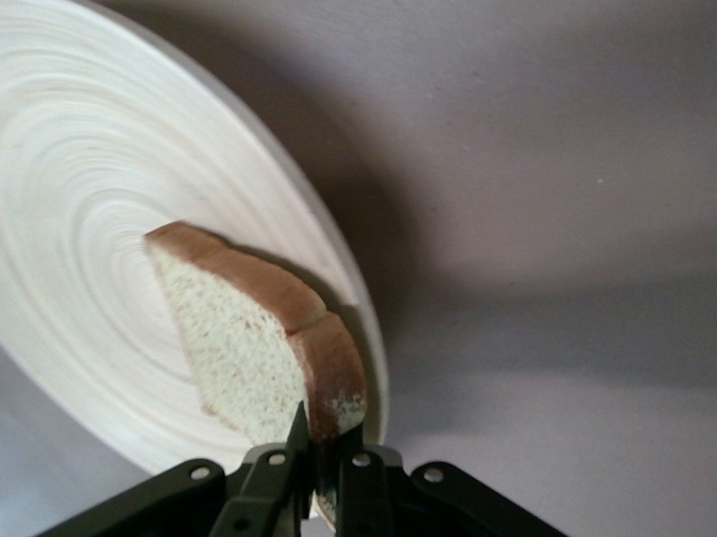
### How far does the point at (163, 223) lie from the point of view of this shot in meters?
Approximately 0.211 meters

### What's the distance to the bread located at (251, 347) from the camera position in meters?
Approximately 0.163 meters

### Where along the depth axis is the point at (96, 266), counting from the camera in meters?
Approximately 0.255 meters

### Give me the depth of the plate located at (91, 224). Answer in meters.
Approximately 0.237 meters

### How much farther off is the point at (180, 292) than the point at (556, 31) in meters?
Approximately 0.058 meters

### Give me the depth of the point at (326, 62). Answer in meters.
Approximately 0.158 meters

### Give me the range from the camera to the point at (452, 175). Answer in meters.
Approximately 0.160 meters

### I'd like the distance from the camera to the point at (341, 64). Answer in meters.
Approximately 0.156 meters

